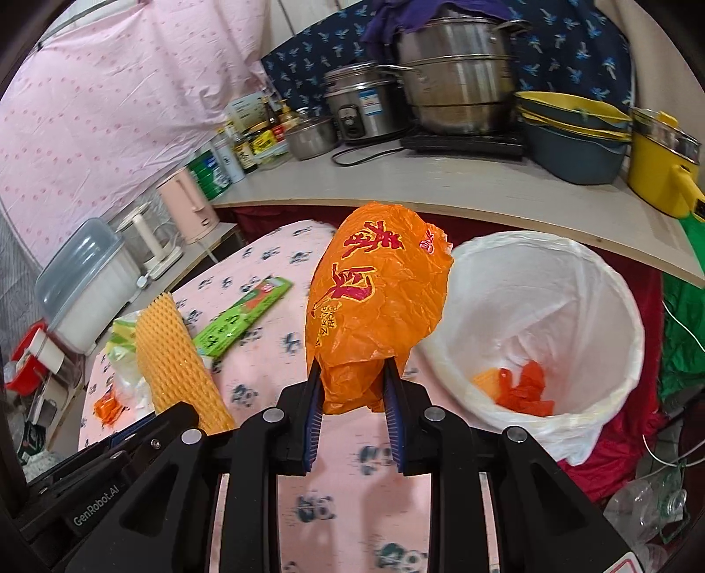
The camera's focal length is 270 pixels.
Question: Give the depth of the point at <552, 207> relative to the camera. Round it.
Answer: 0.30 meters

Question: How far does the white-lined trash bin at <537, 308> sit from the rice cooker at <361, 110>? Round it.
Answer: 0.66 meters

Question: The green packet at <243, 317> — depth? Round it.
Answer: 0.34 meters

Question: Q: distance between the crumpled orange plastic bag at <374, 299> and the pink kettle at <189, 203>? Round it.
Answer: 0.87 meters

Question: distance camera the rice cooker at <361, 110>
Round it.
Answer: 0.63 meters

